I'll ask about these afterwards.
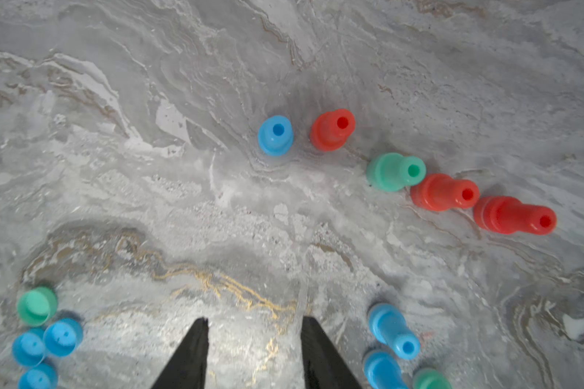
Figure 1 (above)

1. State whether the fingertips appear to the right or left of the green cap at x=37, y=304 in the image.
Right
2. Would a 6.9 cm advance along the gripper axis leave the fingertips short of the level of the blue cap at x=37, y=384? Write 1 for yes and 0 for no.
0
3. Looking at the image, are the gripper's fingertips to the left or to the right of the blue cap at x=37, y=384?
Right
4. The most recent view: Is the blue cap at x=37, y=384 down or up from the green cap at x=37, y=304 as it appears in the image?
Down
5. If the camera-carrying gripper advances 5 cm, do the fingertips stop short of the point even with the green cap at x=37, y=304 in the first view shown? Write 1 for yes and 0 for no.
1
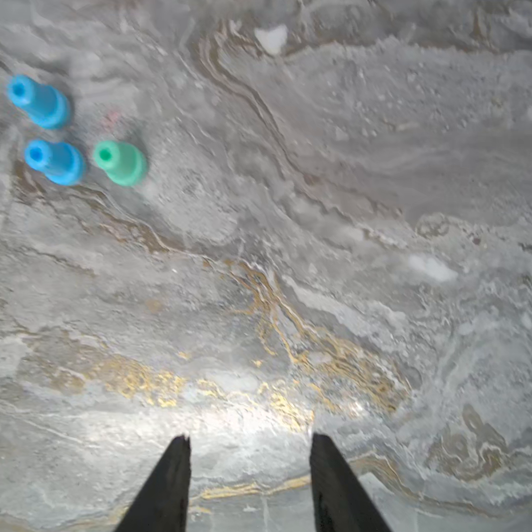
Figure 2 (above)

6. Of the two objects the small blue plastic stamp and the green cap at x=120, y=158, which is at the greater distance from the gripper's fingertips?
The small blue plastic stamp
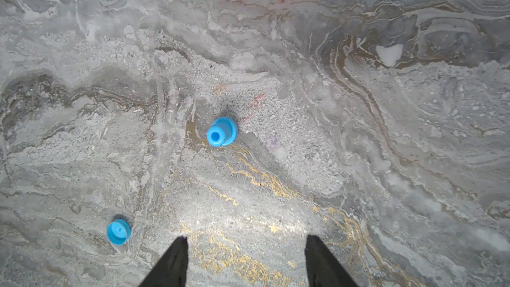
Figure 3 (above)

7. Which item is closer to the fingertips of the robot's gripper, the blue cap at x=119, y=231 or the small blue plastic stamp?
The small blue plastic stamp
